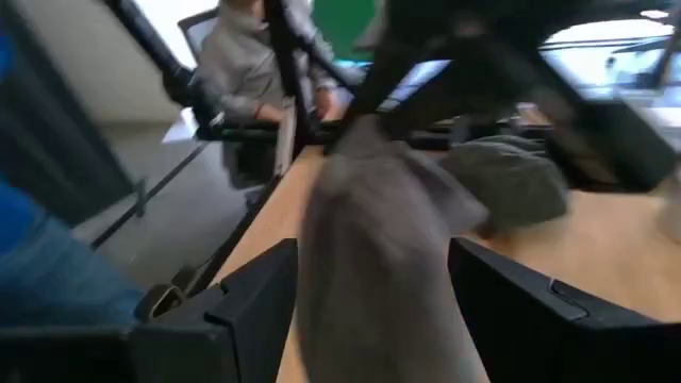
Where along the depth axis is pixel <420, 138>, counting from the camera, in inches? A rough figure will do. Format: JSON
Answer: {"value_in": 26}
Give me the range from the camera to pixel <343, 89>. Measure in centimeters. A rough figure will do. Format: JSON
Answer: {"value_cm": 67}
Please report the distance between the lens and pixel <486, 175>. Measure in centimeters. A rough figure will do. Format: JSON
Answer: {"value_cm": 47}
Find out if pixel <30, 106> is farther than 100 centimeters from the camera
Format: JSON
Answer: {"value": true}
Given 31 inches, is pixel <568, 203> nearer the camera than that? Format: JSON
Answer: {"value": true}
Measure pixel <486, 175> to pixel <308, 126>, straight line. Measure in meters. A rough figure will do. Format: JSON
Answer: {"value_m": 0.39}
